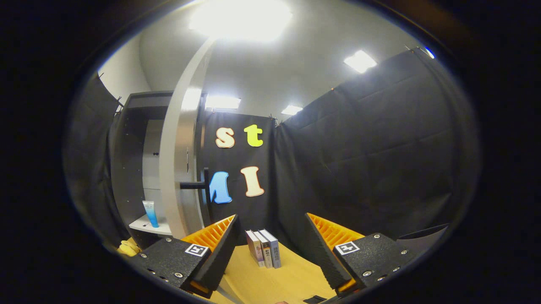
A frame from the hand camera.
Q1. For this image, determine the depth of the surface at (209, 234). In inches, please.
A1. 3.3 inches

